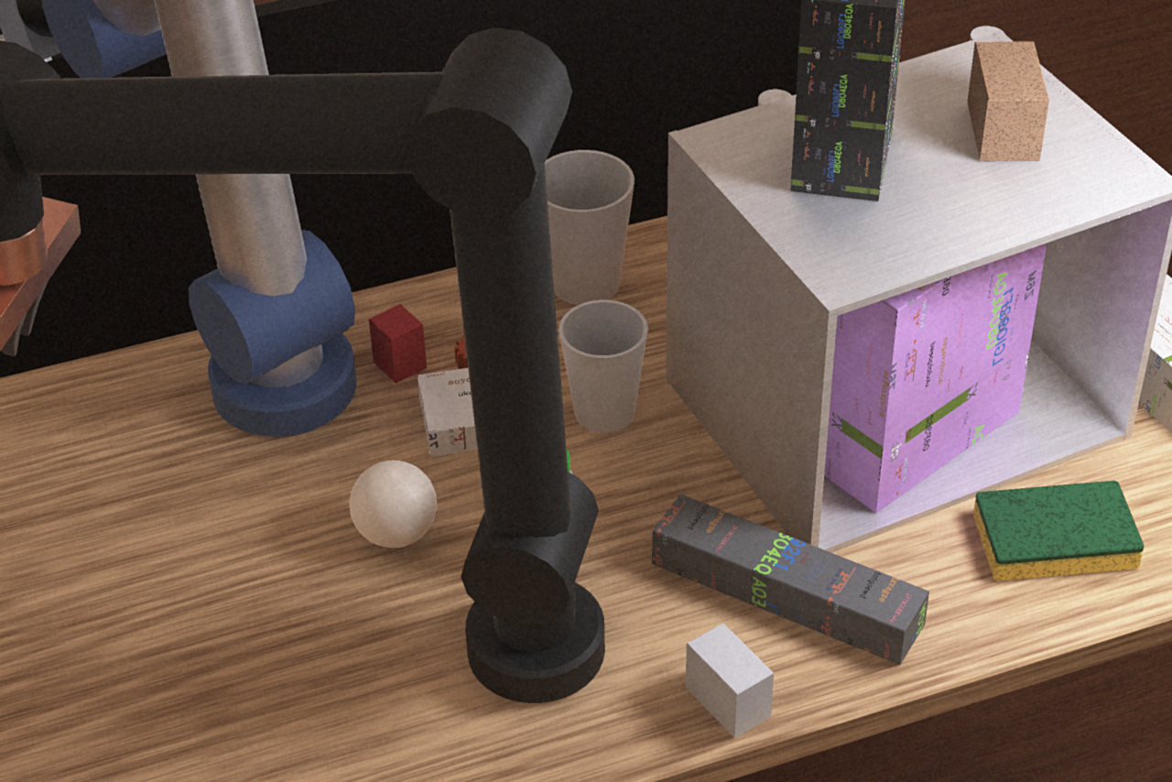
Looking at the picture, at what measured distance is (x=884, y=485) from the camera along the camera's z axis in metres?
1.63

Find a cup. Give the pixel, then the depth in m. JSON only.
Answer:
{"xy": [591, 232], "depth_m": 1.778}

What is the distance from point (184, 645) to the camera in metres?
1.57

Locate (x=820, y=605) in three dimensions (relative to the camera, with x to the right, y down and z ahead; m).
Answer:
(0.171, 0.156, 1.544)

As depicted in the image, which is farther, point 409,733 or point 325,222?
point 325,222

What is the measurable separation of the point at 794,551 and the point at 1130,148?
39.0cm

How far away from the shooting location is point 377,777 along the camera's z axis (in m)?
1.47

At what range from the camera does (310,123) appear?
1.24 m

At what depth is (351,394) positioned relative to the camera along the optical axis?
1751 mm

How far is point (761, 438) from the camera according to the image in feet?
5.33

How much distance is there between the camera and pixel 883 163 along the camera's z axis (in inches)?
60.10

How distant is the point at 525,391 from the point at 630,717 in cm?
29.3

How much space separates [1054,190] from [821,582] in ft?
1.09

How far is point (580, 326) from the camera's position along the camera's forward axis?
5.619 feet

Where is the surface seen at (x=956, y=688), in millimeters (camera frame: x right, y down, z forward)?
(266, 214, 1528)

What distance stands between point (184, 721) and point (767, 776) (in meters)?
1.14

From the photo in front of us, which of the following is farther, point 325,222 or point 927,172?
point 325,222

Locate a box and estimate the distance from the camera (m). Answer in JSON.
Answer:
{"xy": [928, 375], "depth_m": 1.586}

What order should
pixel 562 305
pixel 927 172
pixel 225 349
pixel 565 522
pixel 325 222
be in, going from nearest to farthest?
pixel 565 522 → pixel 927 172 → pixel 225 349 → pixel 562 305 → pixel 325 222
